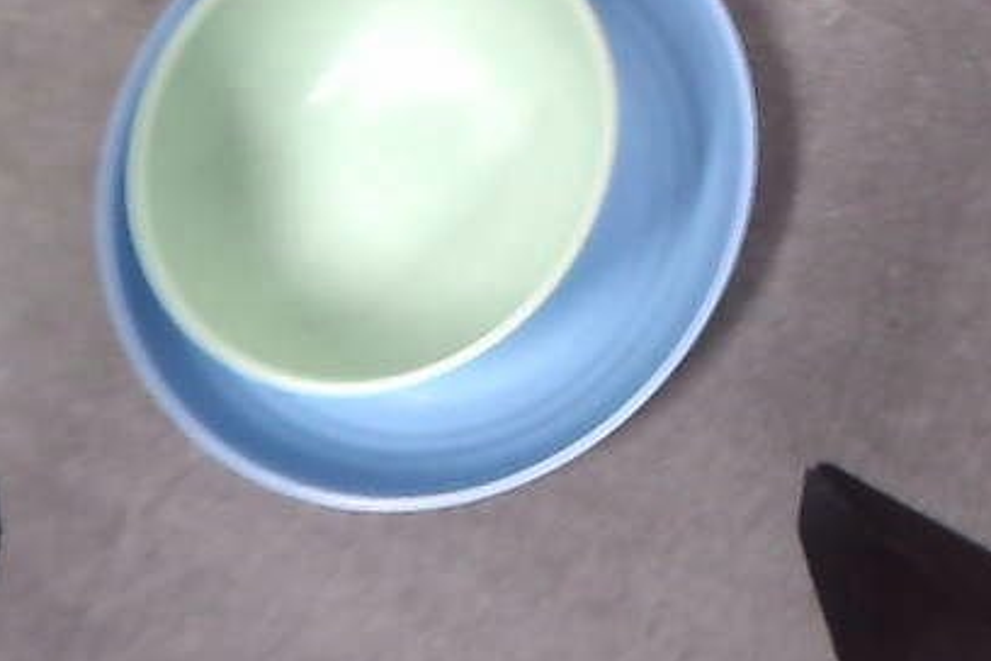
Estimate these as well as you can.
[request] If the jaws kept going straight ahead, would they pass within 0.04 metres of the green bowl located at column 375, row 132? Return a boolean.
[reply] True
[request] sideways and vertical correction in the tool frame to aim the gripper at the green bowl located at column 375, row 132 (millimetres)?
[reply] Left by 8 millimetres, then down by 23 millimetres.
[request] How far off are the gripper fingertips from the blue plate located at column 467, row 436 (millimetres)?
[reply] Approximately 195 millimetres.
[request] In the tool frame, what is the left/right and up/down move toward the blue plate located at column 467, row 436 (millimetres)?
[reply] Right by 19 millimetres, then down by 95 millimetres.
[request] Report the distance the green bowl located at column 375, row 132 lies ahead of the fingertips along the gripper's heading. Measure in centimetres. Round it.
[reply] Approximately 24 centimetres.
